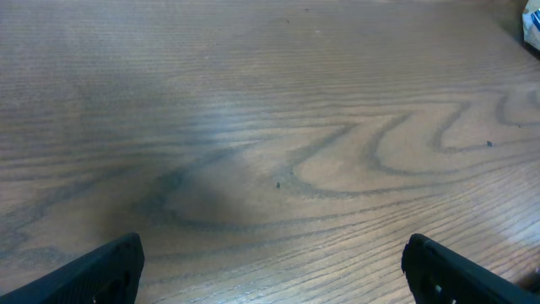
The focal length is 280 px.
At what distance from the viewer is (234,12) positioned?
0.300 meters

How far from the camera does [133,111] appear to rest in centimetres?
22.5

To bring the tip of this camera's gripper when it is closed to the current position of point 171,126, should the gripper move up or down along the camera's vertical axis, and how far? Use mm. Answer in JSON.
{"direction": "up", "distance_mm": 56}

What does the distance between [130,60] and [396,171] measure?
27.7cm

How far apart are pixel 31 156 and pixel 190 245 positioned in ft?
0.419

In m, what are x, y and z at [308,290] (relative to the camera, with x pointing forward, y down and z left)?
(0.212, 0.108, -0.028)

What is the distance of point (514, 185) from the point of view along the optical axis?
329 mm

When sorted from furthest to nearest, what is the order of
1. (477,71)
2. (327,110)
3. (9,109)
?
(477,71), (327,110), (9,109)

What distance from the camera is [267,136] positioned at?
25.4 cm

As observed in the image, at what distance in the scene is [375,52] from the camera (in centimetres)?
34.5

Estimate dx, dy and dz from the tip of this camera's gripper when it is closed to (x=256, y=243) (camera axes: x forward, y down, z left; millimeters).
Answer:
(119, 37, 12)

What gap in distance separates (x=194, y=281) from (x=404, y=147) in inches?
9.70

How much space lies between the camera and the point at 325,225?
0.779 ft

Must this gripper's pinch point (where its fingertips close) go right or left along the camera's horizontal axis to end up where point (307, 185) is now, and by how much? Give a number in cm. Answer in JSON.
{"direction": "right", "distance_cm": 3.3}

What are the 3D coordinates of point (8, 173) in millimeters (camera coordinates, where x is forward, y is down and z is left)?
(183, 14, 179)

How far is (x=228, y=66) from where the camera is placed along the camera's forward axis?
27.0 centimetres

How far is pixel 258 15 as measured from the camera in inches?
12.16

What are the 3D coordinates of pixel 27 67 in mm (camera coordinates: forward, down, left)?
(212, -66, 192)

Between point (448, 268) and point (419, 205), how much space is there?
0.228 metres

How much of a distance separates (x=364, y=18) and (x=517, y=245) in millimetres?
323

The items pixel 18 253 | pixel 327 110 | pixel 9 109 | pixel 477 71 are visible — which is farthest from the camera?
pixel 477 71

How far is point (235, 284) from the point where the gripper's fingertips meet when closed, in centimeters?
12.4

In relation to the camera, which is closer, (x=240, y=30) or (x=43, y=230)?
(x=43, y=230)

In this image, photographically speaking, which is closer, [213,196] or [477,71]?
[213,196]

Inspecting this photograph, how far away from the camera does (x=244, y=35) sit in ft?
0.958

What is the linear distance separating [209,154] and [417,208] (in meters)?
0.210

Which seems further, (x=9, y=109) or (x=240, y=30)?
(x=240, y=30)
